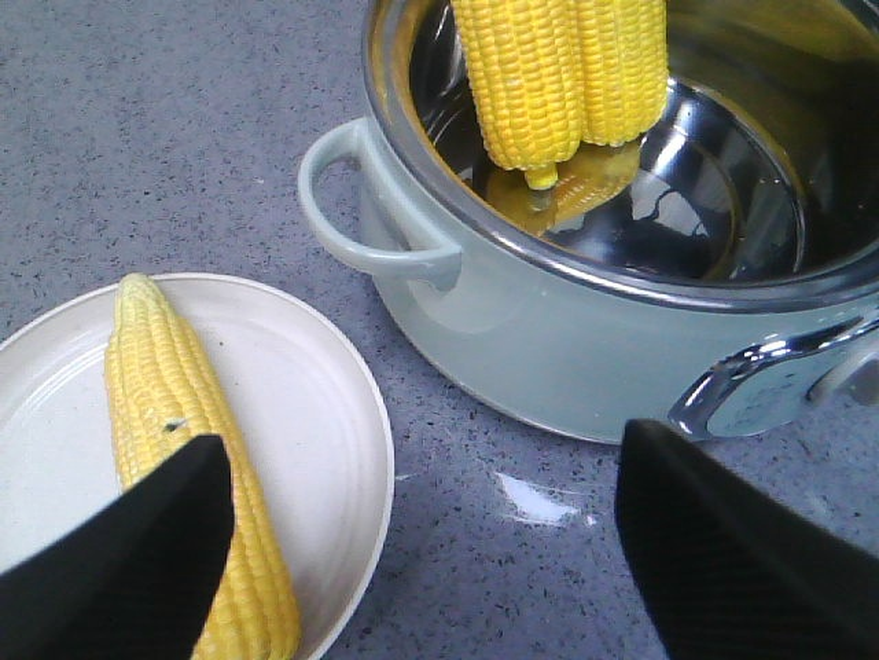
Which way should someone move the pale plate at <300, 388> so it appears centred left-to-right in the photo, with the camera unchanged?
[A] left
[B] right
Answer: B
The pale plate at <300, 388> is the target. Which way does the corn have to move in the image to reach it, right or left?
[A] right
[B] left
Answer: B
If someone slid the corn over to the pale plate at <300, 388>, would it travel up or down in the frame?
[A] down
[B] up
Answer: A
